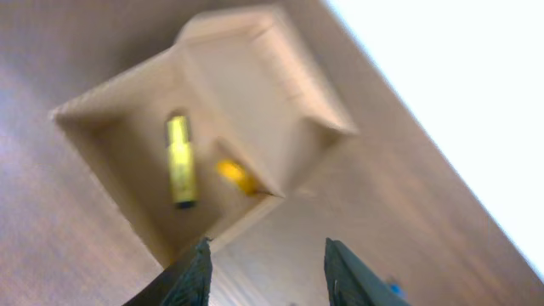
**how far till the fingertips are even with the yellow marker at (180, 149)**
26 cm

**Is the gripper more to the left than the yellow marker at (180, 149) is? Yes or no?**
no

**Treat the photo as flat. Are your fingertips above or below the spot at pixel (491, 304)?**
above

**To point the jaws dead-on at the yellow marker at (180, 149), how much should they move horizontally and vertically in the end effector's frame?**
12 cm to the left, 8 cm down

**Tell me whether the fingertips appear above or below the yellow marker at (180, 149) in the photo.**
below

